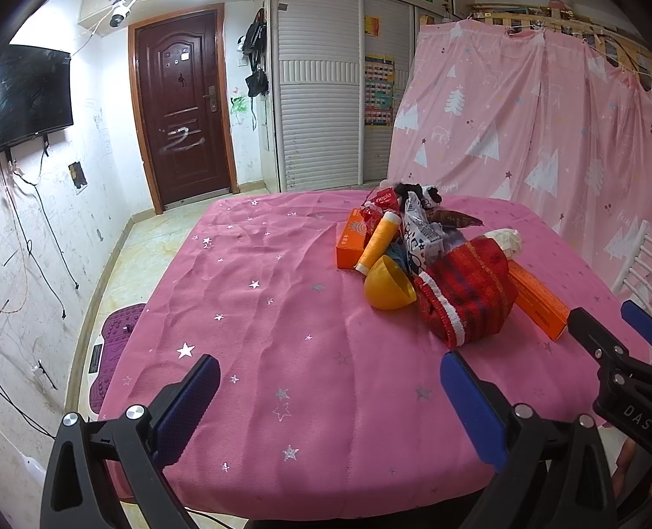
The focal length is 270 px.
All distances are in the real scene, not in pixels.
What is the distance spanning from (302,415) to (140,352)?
13.7 cm

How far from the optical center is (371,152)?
2.295m

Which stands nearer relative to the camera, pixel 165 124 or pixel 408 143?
pixel 408 143

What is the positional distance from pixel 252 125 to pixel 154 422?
2.657 m

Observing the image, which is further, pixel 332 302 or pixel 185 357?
pixel 332 302

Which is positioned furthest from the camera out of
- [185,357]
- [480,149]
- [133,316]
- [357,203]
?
[480,149]

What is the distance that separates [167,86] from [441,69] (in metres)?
2.273

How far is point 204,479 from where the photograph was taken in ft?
0.315

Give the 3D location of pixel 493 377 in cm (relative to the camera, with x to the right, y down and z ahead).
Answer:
(11.4, 7.5, 14.3)

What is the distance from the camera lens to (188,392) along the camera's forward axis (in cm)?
8.0

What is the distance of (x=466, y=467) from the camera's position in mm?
98

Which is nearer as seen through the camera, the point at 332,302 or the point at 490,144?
the point at 332,302

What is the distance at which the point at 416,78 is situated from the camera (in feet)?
4.474

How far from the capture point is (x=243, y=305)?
0.210 meters

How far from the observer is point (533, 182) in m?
0.924

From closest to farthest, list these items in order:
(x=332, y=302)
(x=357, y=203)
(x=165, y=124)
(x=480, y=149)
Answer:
(x=332, y=302) → (x=357, y=203) → (x=480, y=149) → (x=165, y=124)

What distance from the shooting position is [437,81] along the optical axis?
123.7cm

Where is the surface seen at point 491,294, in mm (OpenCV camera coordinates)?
(117, 19, 160)

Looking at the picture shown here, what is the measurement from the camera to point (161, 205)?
2.281m

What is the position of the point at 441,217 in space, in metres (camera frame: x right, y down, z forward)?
(0.107, -0.045, 0.228)

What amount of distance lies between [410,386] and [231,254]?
217mm

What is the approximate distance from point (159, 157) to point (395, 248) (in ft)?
8.868

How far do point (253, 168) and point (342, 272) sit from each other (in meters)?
2.590
